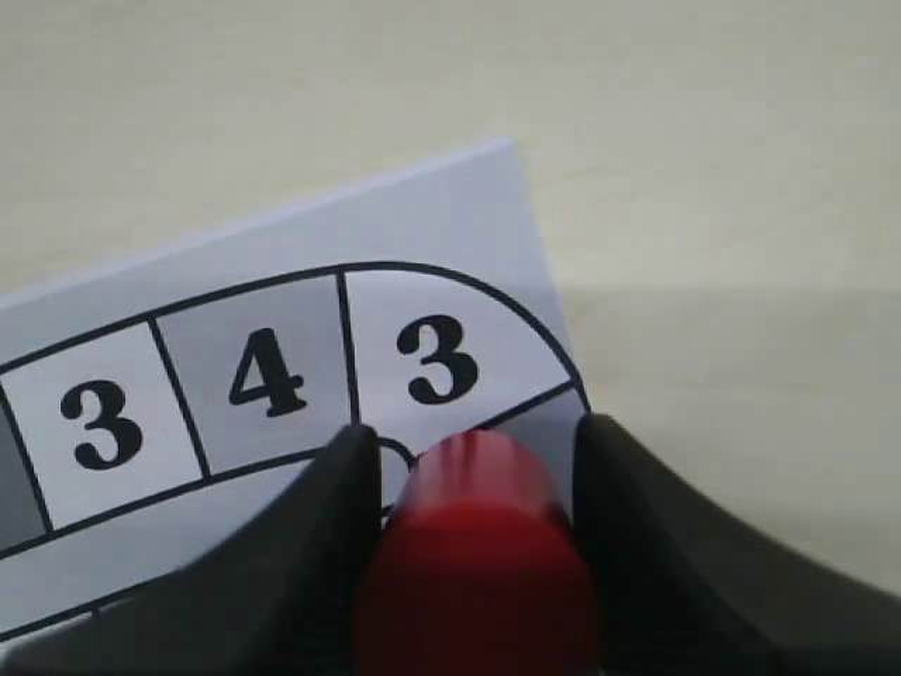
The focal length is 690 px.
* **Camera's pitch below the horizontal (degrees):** 86
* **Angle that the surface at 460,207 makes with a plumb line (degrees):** 89
